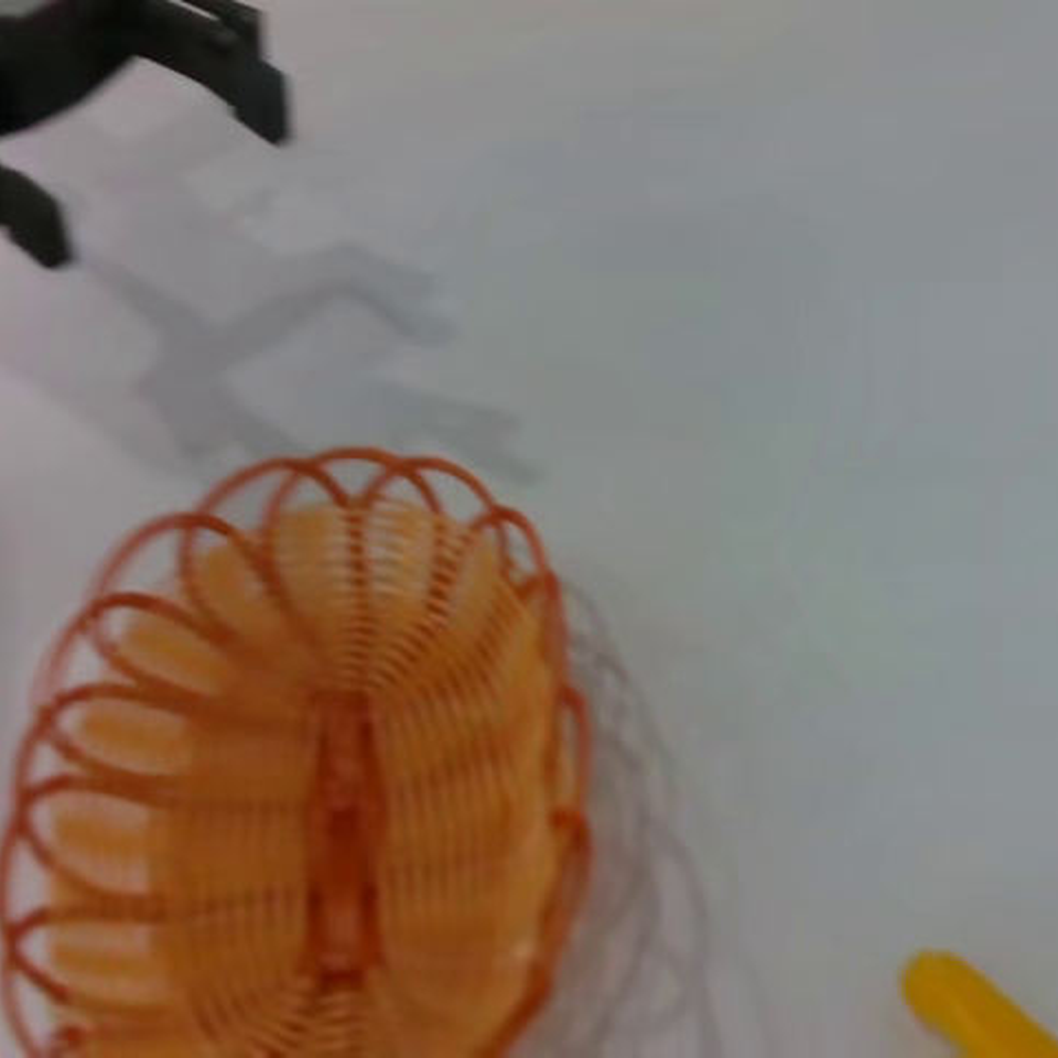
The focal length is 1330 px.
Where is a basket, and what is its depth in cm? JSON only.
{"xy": [298, 836], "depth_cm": 31.8}
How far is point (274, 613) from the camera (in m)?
0.356
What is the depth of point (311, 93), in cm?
59.1
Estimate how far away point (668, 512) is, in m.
0.380
